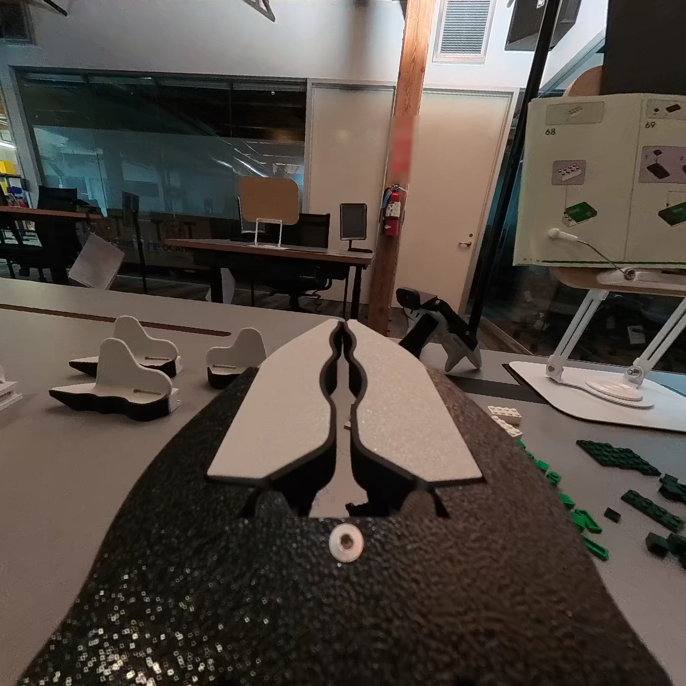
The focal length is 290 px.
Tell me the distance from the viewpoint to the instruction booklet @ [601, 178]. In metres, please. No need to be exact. Around 0.31 metres.
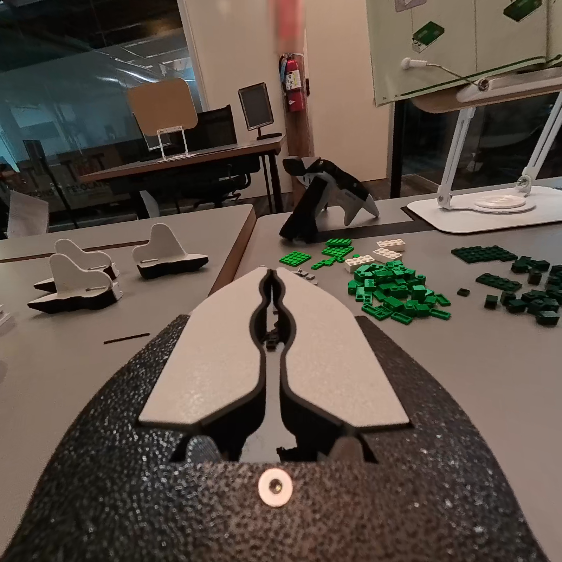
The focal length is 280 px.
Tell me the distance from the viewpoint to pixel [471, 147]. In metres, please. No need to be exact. Around 2.69 metres.
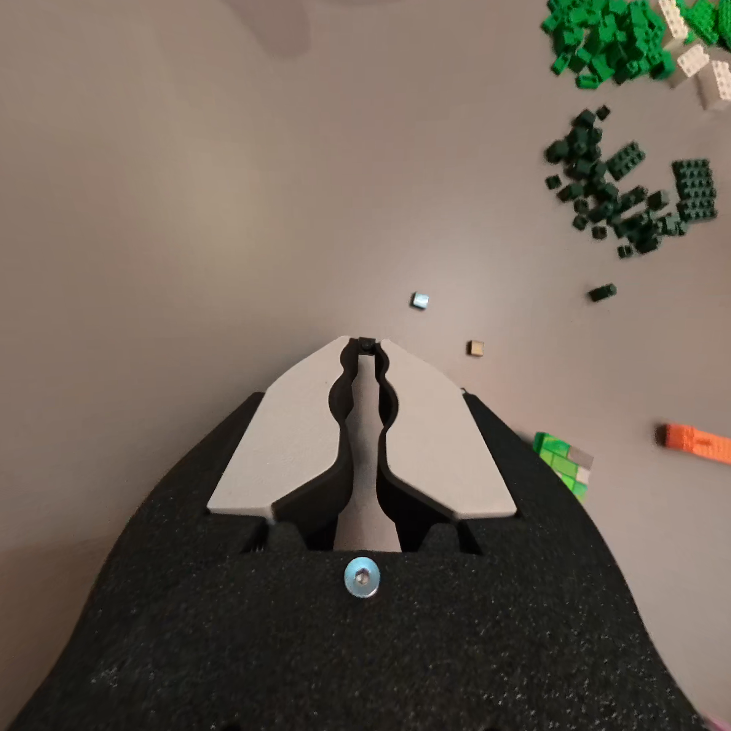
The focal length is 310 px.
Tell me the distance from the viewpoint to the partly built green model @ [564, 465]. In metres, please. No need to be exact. Around 0.16 metres.
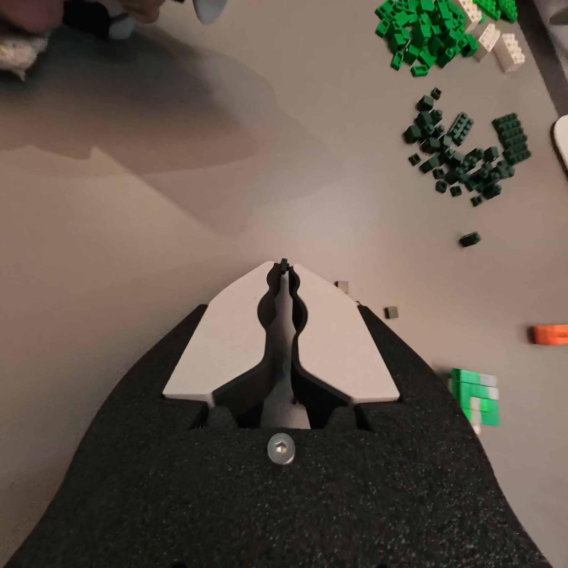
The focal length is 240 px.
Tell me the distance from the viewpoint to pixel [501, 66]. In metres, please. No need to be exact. Around 0.25 metres.
